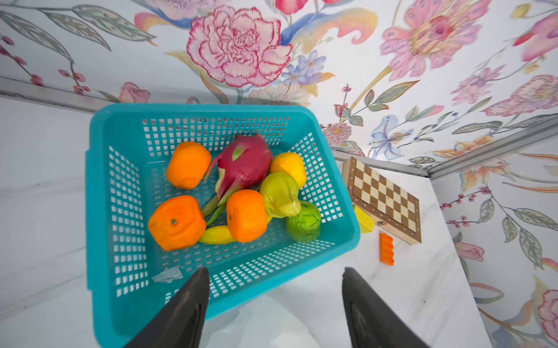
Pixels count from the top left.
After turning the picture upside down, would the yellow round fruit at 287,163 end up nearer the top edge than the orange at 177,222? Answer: no
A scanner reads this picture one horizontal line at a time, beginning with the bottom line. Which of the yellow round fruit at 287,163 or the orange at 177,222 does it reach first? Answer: the orange
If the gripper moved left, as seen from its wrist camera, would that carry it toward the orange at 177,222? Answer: yes
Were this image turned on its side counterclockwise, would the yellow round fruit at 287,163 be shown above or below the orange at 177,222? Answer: above
